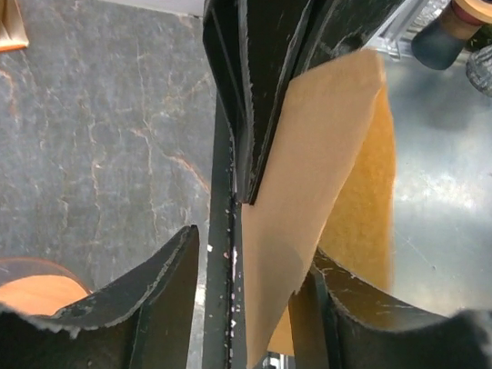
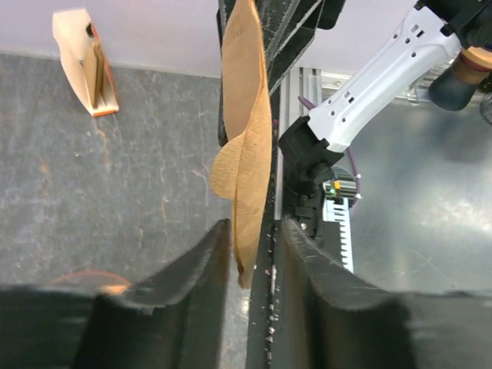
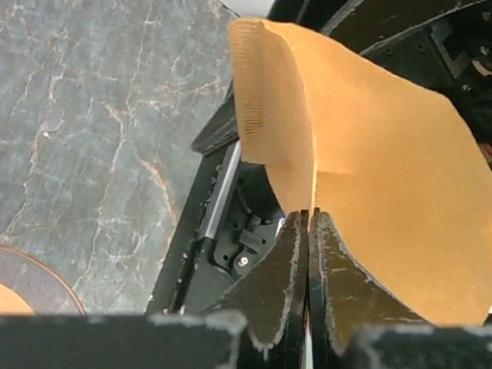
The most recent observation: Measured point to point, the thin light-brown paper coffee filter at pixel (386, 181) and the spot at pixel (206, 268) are 41.3 centimetres apart.
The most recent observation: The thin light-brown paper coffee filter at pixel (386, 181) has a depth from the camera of 15.5 centimetres.
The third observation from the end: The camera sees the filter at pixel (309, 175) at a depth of 12.0 centimetres.
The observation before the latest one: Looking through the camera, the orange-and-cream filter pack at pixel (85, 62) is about 60.0 centimetres away.
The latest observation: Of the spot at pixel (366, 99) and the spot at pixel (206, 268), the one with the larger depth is the spot at pixel (206, 268).
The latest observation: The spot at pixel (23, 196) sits 47.5 centimetres from the camera.
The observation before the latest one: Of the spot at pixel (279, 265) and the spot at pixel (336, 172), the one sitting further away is the spot at pixel (336, 172).
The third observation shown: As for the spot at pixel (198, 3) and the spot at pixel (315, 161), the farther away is the spot at pixel (198, 3).
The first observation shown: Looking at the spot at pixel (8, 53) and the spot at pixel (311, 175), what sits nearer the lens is the spot at pixel (311, 175).
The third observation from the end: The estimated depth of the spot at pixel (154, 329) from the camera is 7.6 centimetres.
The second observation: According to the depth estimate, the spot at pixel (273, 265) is 52.2 centimetres from the camera.
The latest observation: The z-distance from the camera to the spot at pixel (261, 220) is 59.9 centimetres.
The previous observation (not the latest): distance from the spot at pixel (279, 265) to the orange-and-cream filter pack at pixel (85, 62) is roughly 49.1 centimetres
